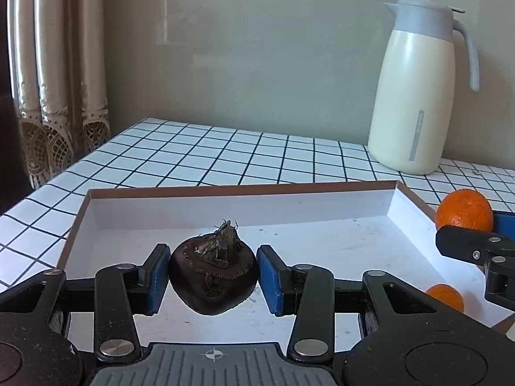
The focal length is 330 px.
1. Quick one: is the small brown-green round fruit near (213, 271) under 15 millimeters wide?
no
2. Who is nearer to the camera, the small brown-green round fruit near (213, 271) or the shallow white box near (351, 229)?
The small brown-green round fruit sits closer.
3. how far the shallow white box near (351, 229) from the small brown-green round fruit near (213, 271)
Around 25.0 centimeters.
